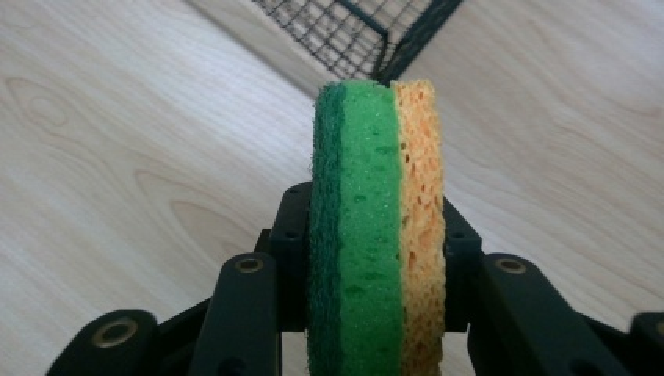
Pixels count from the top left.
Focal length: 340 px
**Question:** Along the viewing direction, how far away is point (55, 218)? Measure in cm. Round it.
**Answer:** Roughly 20 cm.

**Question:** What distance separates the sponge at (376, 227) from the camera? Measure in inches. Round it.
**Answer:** Roughly 3 in.

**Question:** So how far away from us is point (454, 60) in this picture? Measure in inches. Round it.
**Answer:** Roughly 8 in.

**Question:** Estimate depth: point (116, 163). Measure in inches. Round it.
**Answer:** Roughly 8 in.

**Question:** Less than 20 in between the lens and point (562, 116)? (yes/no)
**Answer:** Yes.

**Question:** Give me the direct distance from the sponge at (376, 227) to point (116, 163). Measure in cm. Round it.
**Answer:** Roughly 19 cm.

